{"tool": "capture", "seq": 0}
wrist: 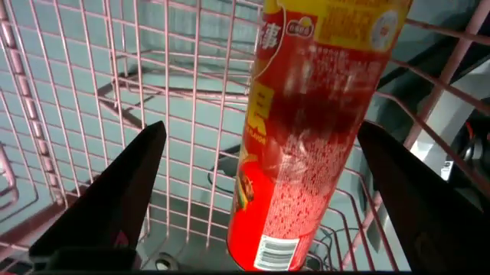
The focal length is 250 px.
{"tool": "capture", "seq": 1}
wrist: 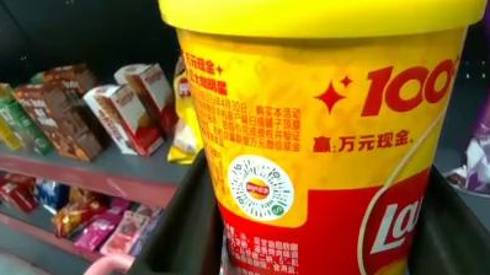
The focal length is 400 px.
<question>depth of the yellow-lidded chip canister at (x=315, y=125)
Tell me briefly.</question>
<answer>Estimated at 66 mm.</answer>
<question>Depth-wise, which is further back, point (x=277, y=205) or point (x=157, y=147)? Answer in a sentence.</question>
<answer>That would be point (x=157, y=147).</answer>
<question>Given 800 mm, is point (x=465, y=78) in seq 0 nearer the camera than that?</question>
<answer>yes</answer>
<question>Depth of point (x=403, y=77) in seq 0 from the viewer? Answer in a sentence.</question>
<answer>That's 741 mm.</answer>
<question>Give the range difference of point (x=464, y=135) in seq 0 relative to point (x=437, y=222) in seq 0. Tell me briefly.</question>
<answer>Approximately 531 mm.</answer>
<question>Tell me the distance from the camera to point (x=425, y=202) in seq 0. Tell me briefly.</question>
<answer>80 mm or so.</answer>
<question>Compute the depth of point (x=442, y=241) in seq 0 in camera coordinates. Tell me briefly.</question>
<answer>73 mm.</answer>
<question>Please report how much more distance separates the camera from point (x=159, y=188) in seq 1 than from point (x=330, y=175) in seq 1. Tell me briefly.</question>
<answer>Around 640 mm, I think.</answer>
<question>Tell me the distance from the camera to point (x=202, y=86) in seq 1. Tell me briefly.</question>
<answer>Close to 75 mm.</answer>
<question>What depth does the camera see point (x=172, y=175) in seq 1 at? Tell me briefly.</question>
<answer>Somewhere near 707 mm.</answer>
